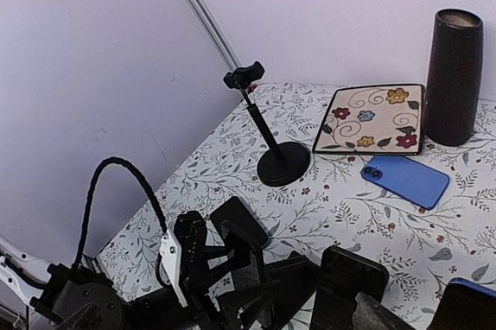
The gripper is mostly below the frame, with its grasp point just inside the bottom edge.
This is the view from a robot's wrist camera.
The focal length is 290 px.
Input: With 20 centimeters more along my pointing direction, would I still be short of the phone at (418, 184)?
Output: Yes
Input: Is the phone at (418, 184) left or right of the gripper, and by how much? Answer in cm. Answer in a sentence.
Output: The off-center distance of the phone at (418, 184) from the gripper centerline is 30.0 centimeters right.
